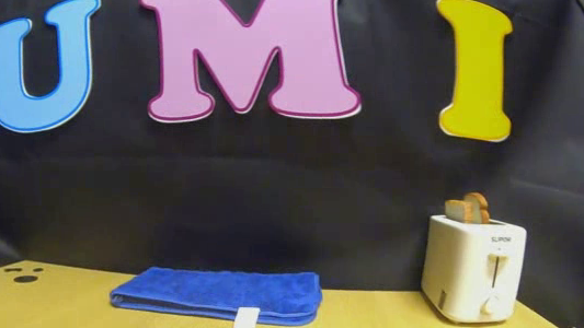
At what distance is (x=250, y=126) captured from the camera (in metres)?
0.648

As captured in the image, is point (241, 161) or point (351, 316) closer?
point (351, 316)

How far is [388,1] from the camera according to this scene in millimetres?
597

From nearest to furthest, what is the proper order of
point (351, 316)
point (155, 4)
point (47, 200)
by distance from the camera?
point (351, 316) < point (155, 4) < point (47, 200)

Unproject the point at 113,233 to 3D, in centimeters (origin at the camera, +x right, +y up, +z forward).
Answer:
(-38.8, -16.8, 68.0)

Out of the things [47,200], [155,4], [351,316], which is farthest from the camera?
[47,200]

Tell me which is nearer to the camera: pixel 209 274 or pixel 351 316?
pixel 351 316

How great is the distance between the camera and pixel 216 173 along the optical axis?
66.3 centimetres

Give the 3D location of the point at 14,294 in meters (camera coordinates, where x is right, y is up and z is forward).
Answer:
(-0.522, -0.275, 0.470)

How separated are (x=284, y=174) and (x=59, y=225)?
1.767 ft

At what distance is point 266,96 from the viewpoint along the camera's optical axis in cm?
63.8

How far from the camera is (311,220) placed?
26.53 inches

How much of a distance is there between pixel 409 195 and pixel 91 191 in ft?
2.164

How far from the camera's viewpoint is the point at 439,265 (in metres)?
0.578

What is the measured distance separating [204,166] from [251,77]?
21.6 centimetres

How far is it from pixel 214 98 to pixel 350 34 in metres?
0.294

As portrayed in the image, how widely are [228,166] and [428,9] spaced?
0.545 metres

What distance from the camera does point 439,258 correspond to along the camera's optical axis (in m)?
0.582

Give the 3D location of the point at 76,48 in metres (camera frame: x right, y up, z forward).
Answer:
(-0.419, 0.300, 0.601)

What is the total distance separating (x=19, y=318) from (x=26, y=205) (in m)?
0.404

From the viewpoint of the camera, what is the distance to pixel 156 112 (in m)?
0.641

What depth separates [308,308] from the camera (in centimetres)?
51.4
